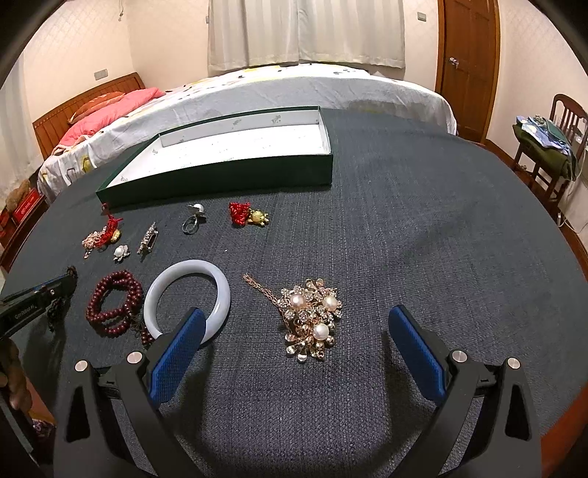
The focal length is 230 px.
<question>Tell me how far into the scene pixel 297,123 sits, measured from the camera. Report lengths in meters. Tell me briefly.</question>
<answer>Close to 0.35 m.</answer>
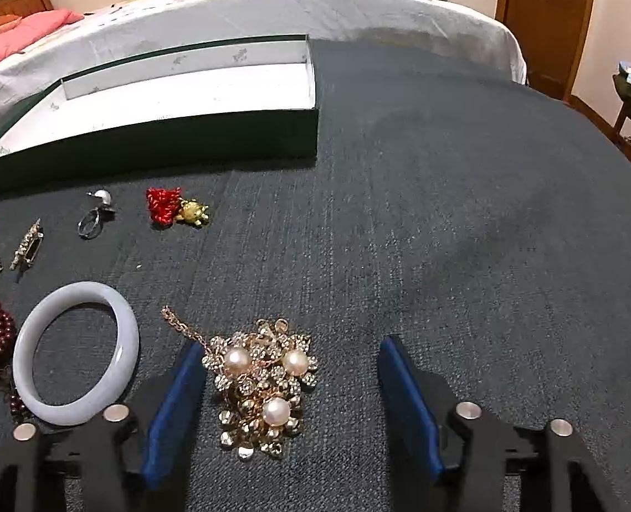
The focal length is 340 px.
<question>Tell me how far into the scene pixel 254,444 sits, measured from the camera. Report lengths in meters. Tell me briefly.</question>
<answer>Close to 0.10 m.</answer>
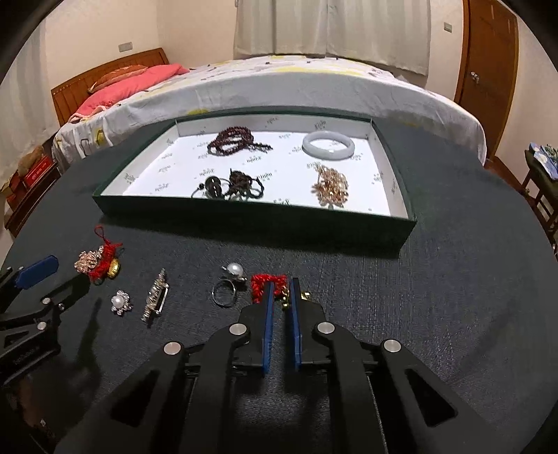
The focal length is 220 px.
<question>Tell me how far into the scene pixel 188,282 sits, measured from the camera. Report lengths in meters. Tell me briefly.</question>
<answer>Close to 0.15 m.</answer>
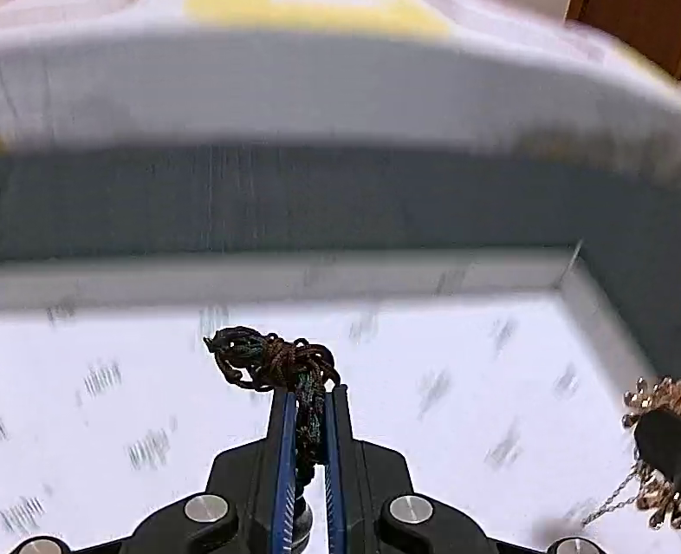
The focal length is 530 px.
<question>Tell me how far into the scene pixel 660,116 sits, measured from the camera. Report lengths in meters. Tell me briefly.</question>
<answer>Close to 0.51 m.</answer>
